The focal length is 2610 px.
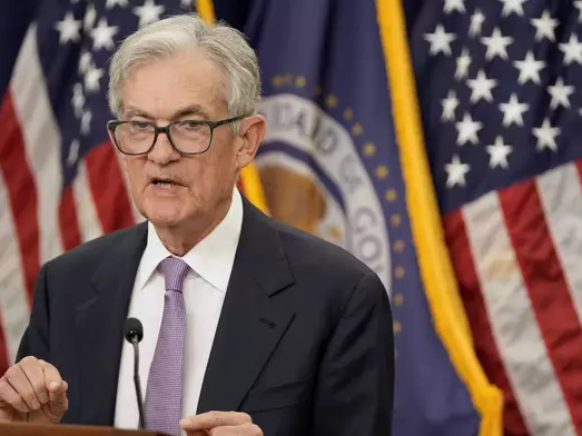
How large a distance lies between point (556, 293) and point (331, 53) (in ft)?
3.62

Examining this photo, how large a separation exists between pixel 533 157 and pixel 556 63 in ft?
0.98

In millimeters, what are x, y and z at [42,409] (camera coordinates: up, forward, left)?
(-317, 4312, 410)

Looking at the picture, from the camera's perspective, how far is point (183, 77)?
14.7ft

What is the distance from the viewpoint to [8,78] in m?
8.92

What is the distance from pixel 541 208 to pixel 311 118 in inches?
30.9

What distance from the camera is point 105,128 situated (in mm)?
8312

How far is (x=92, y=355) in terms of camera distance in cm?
469

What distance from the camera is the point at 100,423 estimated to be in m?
4.63

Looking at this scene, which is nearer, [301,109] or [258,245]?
[258,245]

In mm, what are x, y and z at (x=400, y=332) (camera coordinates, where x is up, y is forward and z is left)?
(-345, 7903, -330)

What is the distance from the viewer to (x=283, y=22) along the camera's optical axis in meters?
8.25

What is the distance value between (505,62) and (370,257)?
2.37ft

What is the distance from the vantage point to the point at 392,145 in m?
8.05

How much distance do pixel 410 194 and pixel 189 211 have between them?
3.45 m

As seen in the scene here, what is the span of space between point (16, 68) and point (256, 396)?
443 centimetres

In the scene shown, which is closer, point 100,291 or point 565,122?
point 100,291

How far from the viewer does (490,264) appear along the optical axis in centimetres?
789

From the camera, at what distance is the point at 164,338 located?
4.60 m

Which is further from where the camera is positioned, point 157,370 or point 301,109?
point 301,109

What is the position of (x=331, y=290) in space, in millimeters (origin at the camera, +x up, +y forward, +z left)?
(-130, 4652, -71)
